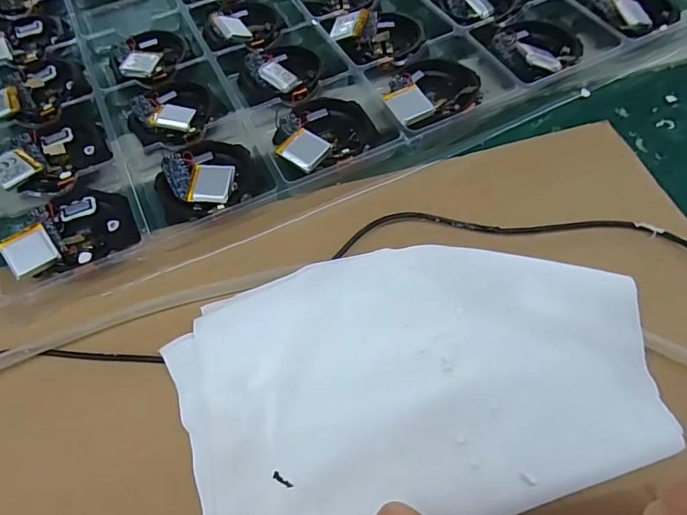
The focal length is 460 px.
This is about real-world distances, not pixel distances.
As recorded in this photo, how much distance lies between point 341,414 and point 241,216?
0.360 feet

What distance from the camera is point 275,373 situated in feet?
0.64

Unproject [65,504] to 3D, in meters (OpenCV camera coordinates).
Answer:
(-0.155, 0.138, 0.243)

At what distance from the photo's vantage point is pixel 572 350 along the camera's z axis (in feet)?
0.65

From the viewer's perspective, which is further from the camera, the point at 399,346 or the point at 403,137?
the point at 403,137

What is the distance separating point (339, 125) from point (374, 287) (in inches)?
4.12

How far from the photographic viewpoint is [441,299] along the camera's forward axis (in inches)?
8.32

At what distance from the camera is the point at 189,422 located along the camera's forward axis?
0.18 m

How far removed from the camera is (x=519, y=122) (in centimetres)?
27.5

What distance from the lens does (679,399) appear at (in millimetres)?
195

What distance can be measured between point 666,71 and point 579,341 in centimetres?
19.8

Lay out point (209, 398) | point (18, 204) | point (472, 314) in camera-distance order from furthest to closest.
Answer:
point (18, 204) → point (472, 314) → point (209, 398)

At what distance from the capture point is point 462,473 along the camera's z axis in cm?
18.0

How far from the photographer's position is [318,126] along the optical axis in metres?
0.26

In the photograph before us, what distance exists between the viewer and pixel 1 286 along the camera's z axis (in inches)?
7.81

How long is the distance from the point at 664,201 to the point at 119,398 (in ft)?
1.08

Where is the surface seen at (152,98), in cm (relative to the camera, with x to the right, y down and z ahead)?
(-11.5, -9.6, 26.8)

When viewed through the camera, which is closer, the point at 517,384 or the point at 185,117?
the point at 517,384

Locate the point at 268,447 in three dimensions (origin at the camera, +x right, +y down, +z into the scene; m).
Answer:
(-0.030, 0.076, 0.182)

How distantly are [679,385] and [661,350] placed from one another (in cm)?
1.4

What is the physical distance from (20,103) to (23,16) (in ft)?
0.32

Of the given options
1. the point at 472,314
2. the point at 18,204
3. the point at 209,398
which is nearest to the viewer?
the point at 209,398

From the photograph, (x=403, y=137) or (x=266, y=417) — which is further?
(x=403, y=137)
